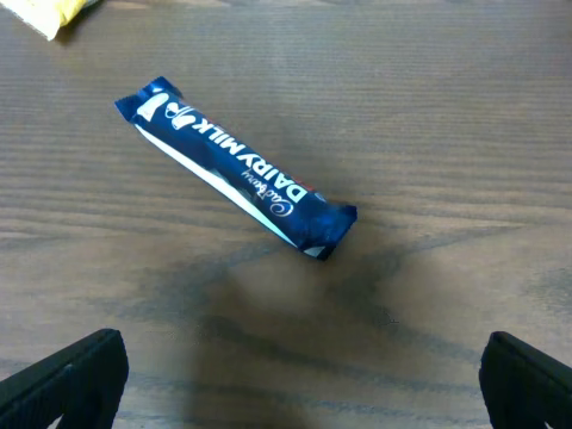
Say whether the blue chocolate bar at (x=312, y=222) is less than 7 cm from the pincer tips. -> Nope.
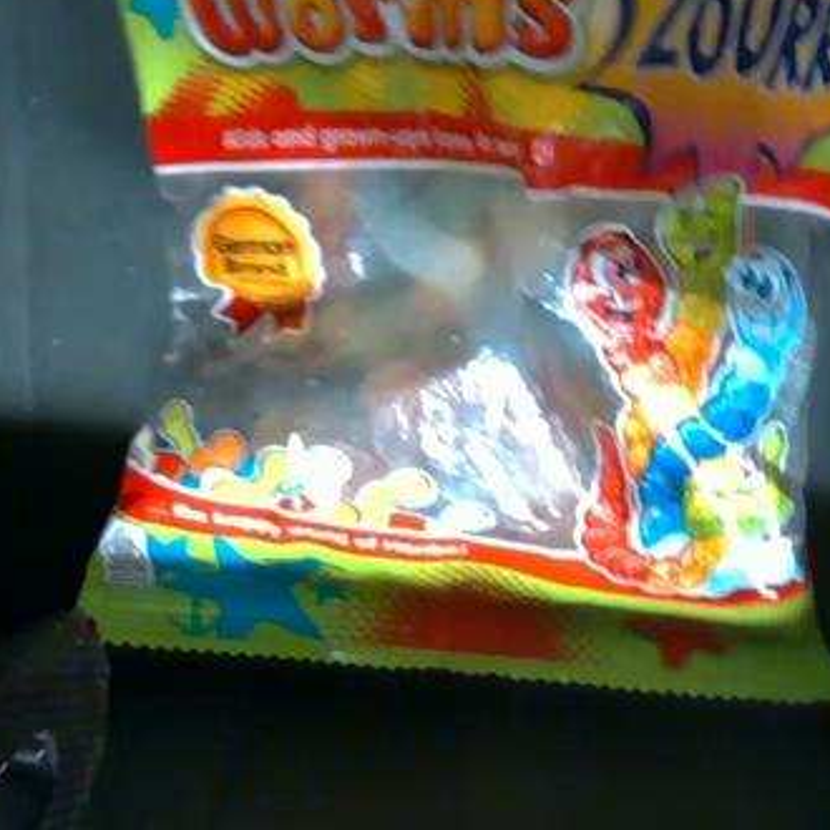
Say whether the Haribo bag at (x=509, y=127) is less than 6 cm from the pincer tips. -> Nope.
